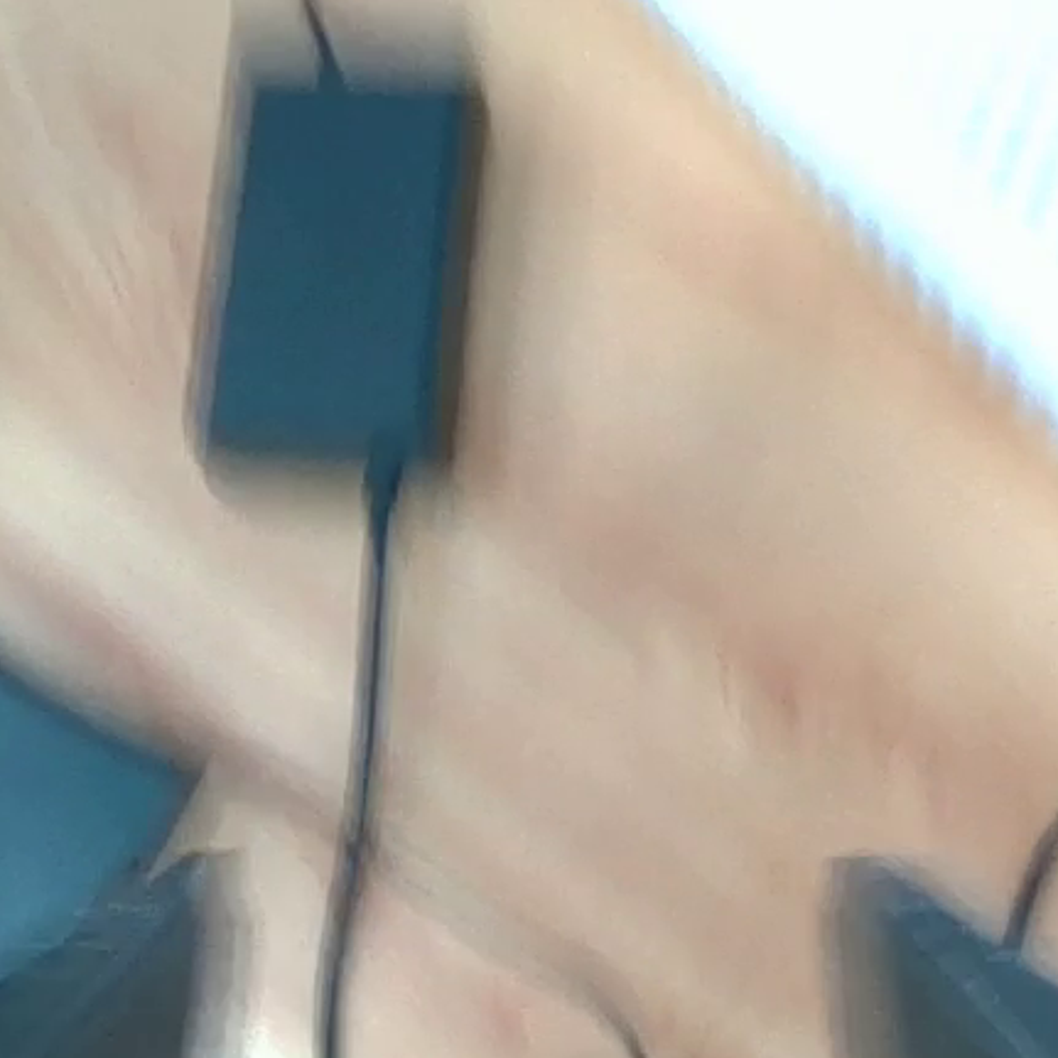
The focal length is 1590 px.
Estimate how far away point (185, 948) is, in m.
0.14
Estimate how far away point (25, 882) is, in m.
0.37
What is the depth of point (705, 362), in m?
0.40
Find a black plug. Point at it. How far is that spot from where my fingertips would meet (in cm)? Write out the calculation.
Where the fingertips would meet: pixel (532, 897), depth ≈ 14.9 cm
Black plug: pixel (335, 310), depth ≈ 37.4 cm
Forward = object depth − fingertip depth = 37.4 − 14.9 = 22.5 cm
Right of the fingertips ≈ -4.8 cm
Down from the fingertips ≈ -11.3 cm
Straight-line distance = √(forward² + right² + down²) = √(22.5² + (-4.8)² + (-11.3)²) = 25.6 cm
